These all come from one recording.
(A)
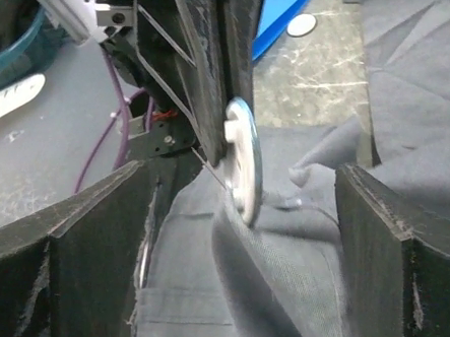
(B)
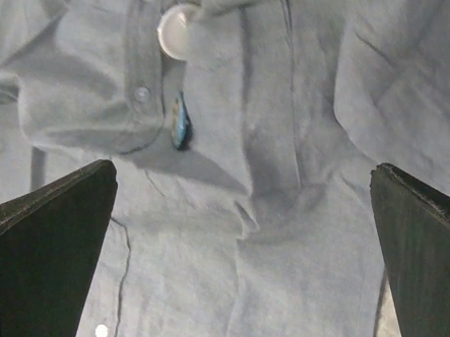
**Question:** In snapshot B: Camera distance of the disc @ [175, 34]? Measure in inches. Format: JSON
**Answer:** {"answer_in": 11.9}

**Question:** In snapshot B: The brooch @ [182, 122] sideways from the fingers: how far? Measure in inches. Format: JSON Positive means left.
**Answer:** {"left_in": 2.0}

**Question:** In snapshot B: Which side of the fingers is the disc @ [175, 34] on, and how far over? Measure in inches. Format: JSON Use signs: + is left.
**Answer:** {"left_in": 2.1}

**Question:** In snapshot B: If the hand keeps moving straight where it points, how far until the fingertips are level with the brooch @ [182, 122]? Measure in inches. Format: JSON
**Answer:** {"answer_in": 4.6}

